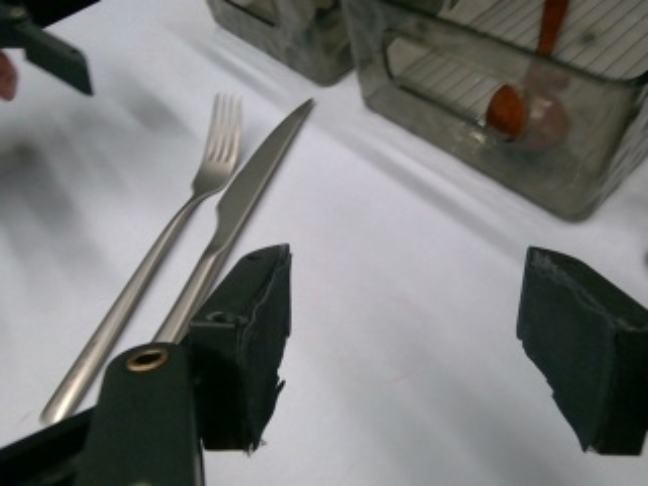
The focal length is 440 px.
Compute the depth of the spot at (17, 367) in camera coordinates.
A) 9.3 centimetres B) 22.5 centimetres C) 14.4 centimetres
B

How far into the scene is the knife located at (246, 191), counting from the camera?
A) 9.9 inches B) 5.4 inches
A

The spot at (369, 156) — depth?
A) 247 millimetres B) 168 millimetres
A

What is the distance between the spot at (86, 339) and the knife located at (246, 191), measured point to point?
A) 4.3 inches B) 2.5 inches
A

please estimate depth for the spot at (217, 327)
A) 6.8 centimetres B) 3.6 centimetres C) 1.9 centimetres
A

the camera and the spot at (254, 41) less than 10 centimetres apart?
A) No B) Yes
A

